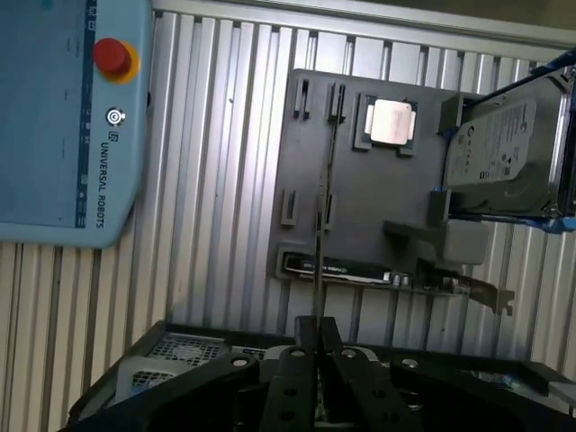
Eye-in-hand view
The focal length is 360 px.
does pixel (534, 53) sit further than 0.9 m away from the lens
Nope.
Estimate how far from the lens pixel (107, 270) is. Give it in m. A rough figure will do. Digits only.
0.37
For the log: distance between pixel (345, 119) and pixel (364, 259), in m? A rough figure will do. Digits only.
0.14
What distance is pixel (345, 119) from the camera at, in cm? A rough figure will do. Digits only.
35
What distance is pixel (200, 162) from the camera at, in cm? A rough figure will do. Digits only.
37
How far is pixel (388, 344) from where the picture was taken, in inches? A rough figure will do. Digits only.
15
